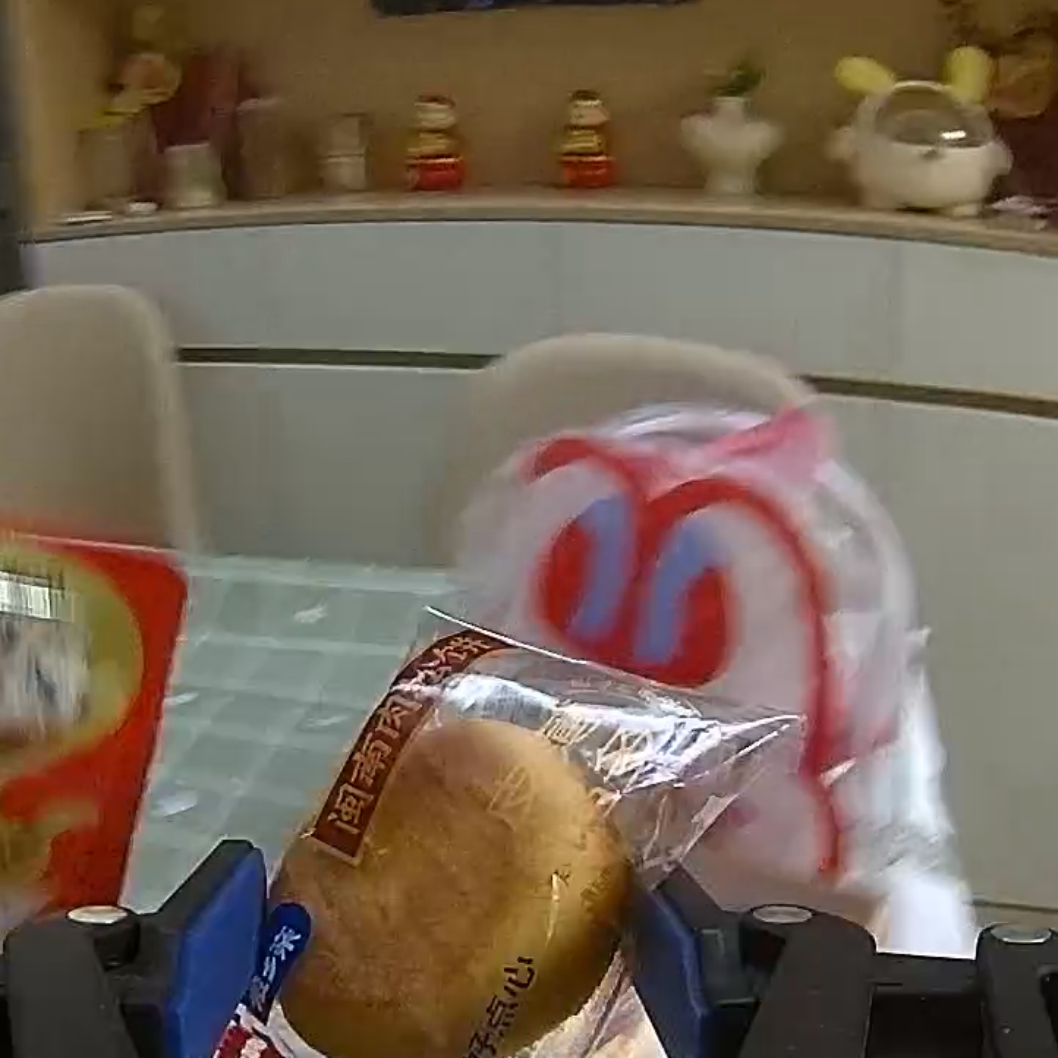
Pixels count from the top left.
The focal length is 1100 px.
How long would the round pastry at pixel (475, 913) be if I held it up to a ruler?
That's around 0.045 m.
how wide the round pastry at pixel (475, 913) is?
Looks like 0.032 m.
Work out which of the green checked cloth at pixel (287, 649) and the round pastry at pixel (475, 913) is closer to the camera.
The closer one is the round pastry.
